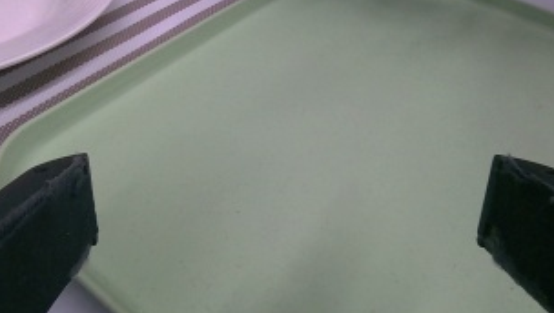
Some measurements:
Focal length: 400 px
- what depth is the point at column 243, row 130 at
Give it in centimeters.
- ~21 centimeters.
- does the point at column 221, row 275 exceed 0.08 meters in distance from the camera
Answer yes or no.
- Yes.
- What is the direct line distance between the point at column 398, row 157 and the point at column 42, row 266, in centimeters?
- ~19 centimeters.
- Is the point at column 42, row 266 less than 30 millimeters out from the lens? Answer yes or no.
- No.
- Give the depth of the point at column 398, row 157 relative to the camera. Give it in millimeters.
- ~219 millimeters.
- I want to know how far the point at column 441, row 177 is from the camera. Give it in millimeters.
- ~214 millimeters.
